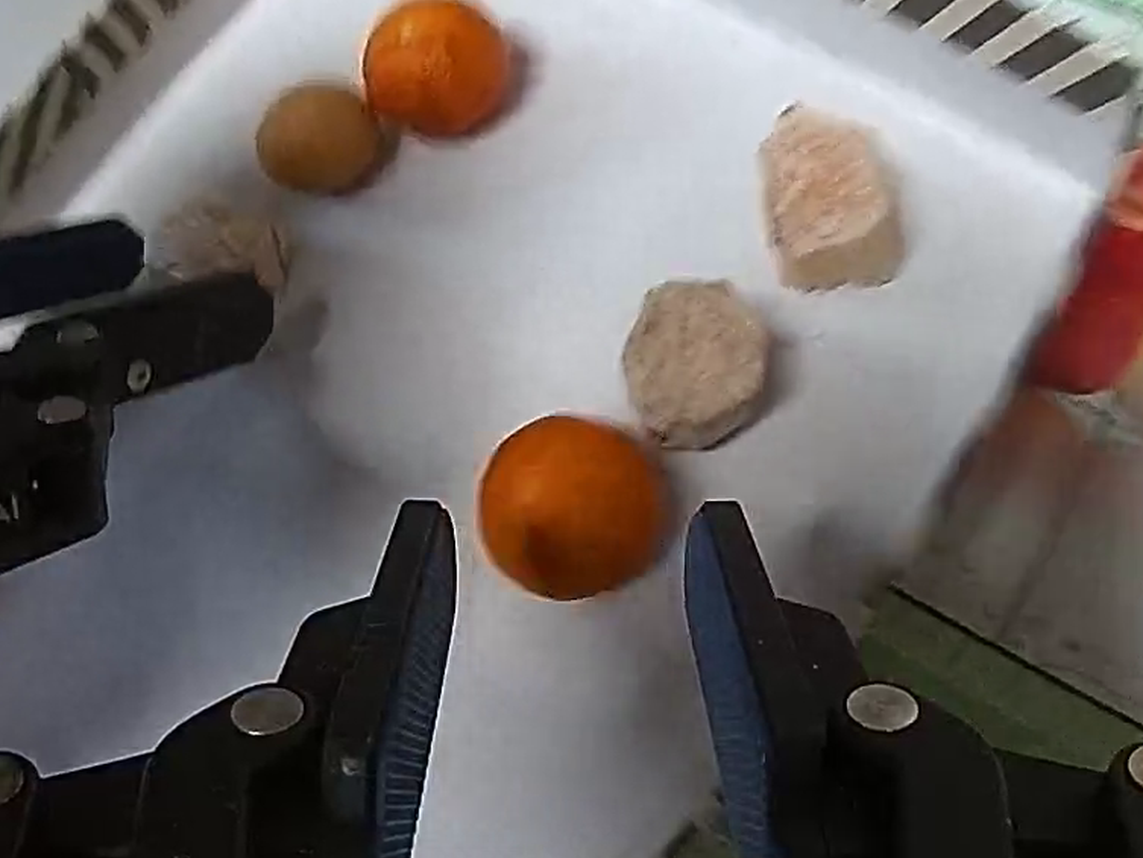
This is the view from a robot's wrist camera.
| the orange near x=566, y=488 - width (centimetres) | 3.1 |
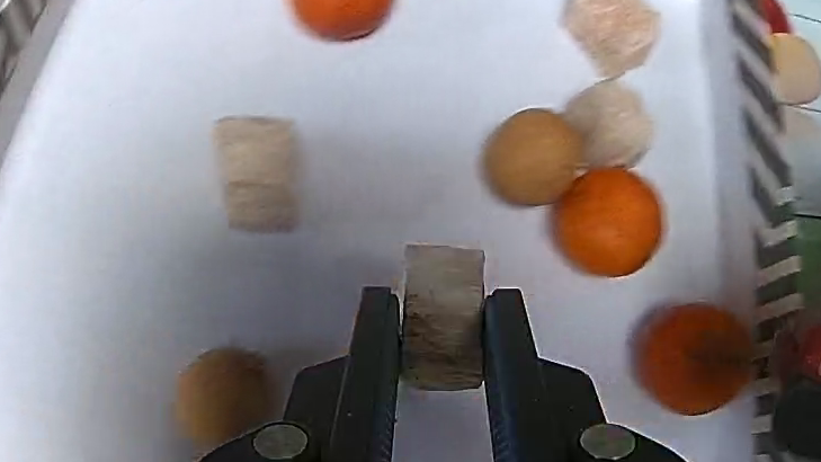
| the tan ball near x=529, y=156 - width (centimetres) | 2.8 |
